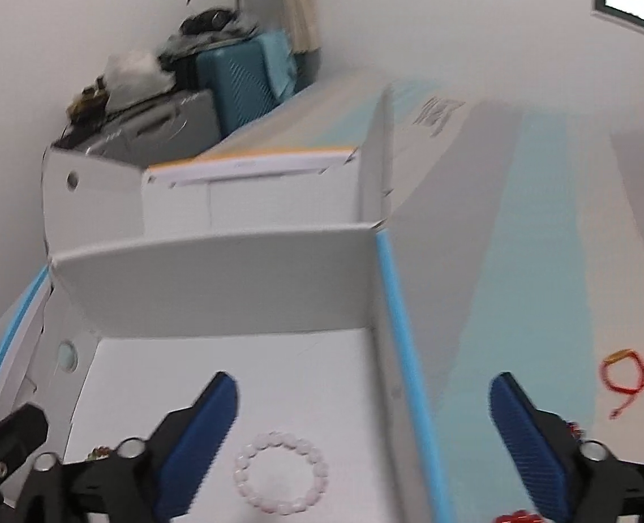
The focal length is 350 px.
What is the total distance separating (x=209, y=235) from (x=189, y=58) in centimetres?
89.8

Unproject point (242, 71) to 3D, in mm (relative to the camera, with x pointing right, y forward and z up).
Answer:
(-259, 942, 582)

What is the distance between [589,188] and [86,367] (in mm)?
911

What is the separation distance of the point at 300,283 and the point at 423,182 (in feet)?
1.29

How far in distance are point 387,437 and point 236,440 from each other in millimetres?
126

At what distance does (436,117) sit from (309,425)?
0.86 meters

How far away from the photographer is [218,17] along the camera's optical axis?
34.75 inches

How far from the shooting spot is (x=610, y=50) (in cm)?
65.5

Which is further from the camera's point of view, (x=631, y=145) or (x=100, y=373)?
(x=631, y=145)

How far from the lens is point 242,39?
3.113 feet

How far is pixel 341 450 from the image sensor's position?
0.24 metres

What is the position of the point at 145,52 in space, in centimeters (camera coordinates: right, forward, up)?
(-49.3, 73.1, 56.2)

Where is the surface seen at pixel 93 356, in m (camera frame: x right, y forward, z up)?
(-0.271, 0.332, -0.103)

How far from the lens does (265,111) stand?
108.2cm

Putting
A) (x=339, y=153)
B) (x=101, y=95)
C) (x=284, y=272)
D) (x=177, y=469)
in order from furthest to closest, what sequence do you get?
1. (x=101, y=95)
2. (x=339, y=153)
3. (x=284, y=272)
4. (x=177, y=469)

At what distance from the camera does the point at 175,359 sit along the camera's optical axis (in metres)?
0.33

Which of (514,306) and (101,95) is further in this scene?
(101,95)

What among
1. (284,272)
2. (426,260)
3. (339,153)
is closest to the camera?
(284,272)

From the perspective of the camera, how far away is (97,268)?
28.8 cm

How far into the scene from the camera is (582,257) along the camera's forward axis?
404 millimetres

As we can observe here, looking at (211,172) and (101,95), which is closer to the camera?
(211,172)

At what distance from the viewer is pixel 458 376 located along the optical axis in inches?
11.21

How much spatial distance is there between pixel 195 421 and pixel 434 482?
0.11 m
